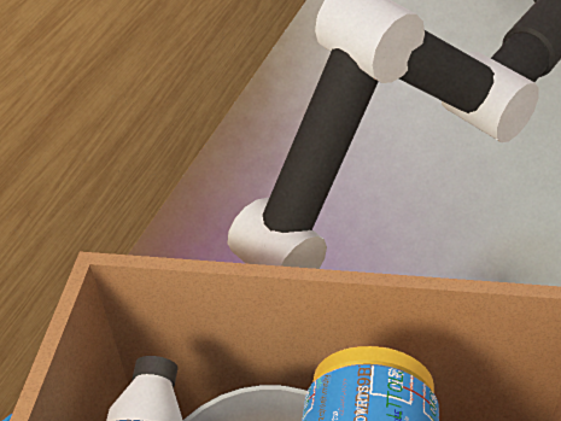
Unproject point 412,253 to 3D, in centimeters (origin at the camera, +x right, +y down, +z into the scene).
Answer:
(14.1, 4.7, 90.4)

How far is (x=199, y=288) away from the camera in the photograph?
0.629 meters

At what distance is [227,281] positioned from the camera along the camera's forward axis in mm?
618

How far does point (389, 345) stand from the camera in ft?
2.126

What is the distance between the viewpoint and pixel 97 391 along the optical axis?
26.05 inches

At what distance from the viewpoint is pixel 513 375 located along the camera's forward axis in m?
0.655

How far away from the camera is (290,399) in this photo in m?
0.621

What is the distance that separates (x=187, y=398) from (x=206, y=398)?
1.7cm

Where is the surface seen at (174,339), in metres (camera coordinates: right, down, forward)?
(-0.083, 0.102, 0.681)

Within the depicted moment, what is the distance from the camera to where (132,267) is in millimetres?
622

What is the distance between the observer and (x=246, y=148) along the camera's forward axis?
3.393 ft

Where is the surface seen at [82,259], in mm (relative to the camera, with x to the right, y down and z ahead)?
(-143, 36, 629)

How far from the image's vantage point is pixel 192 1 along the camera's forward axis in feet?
4.337
